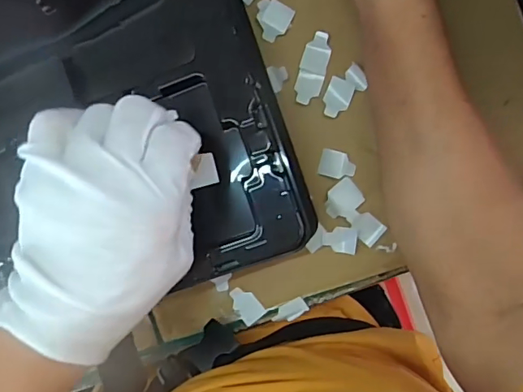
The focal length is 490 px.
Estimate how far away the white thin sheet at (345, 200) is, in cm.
33.2
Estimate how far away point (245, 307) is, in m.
0.344
